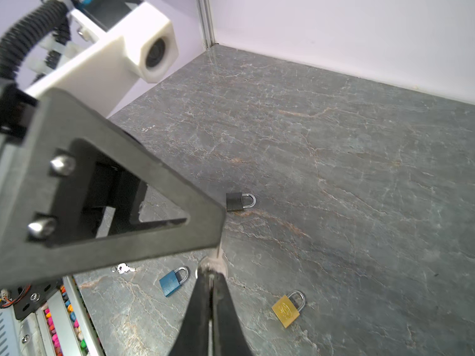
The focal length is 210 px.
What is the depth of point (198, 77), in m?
0.668
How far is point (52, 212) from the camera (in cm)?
7.4
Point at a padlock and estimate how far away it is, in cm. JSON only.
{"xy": [285, 310], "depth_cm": 25.9}
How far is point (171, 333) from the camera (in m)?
0.063
